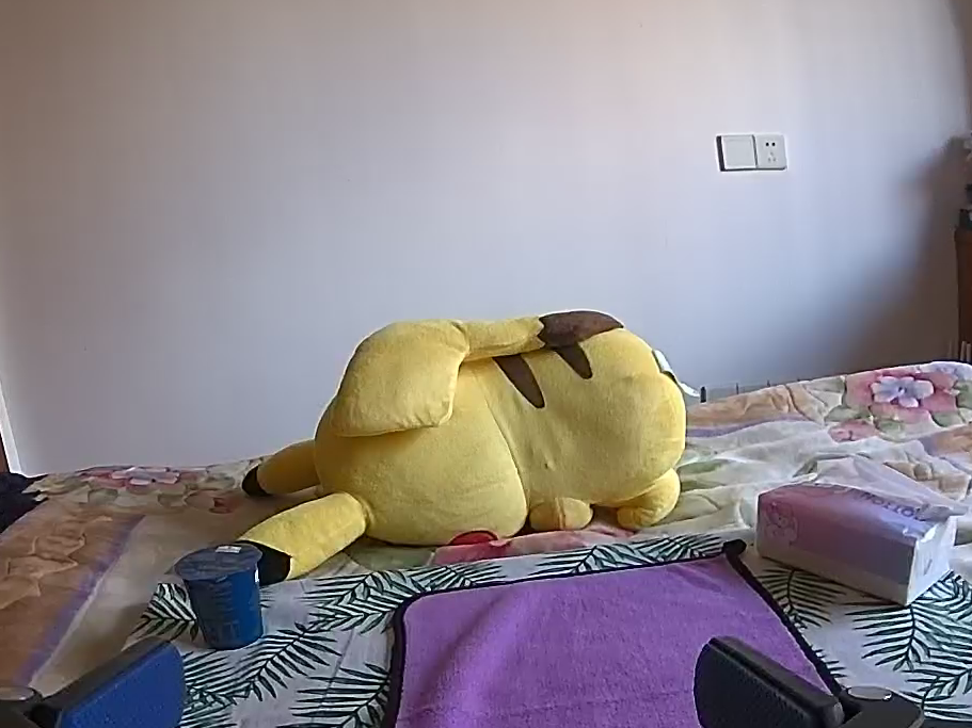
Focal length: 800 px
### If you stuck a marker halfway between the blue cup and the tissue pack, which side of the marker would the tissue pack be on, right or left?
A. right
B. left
A

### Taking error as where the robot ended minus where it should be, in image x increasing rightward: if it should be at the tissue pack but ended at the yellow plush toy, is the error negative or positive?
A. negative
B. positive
A

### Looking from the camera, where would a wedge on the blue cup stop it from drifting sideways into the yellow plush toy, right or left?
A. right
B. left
A

